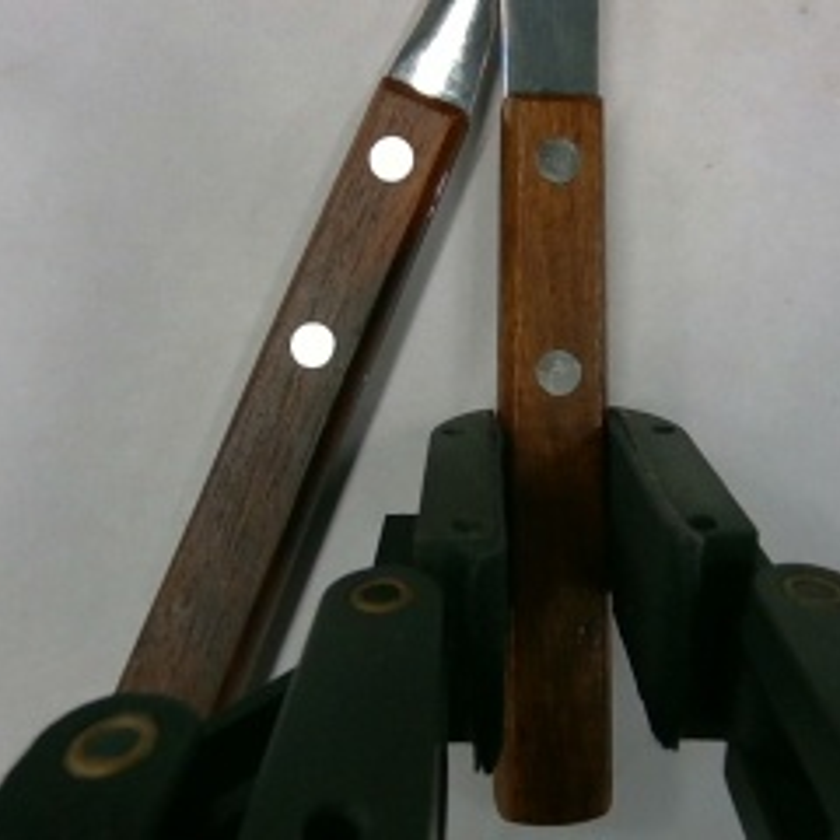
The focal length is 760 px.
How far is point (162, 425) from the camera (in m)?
0.111
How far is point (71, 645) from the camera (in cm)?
11.1
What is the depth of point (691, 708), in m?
0.071
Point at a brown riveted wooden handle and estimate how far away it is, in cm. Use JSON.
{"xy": [215, 603], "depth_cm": 10.3}
